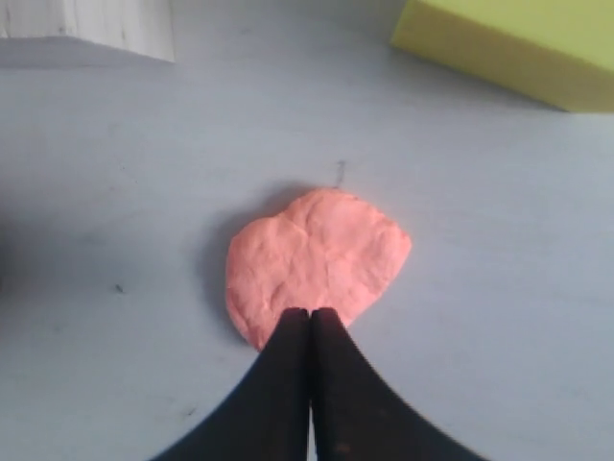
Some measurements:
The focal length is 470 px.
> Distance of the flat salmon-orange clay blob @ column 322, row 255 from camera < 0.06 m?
No.
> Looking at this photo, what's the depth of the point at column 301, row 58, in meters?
Roughly 0.148 m.
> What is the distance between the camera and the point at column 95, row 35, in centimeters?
Roughly 10.2 cm.
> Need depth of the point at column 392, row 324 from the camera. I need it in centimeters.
Roughly 16.2 cm.
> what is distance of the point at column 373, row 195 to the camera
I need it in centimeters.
Roughly 15.3 cm.
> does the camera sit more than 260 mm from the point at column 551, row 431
No.
